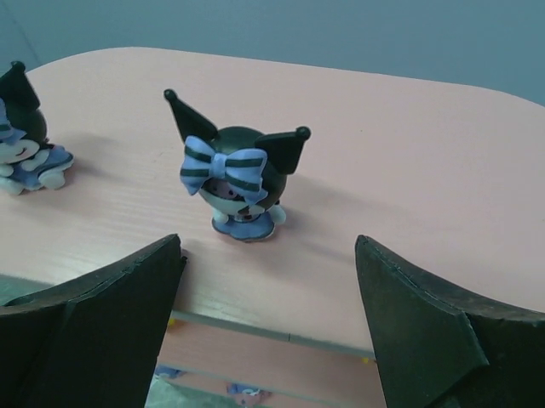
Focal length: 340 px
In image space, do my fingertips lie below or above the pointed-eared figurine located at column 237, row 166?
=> below
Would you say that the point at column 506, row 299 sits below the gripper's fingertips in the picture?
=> yes
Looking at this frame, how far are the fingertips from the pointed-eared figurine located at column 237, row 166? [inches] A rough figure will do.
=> 2
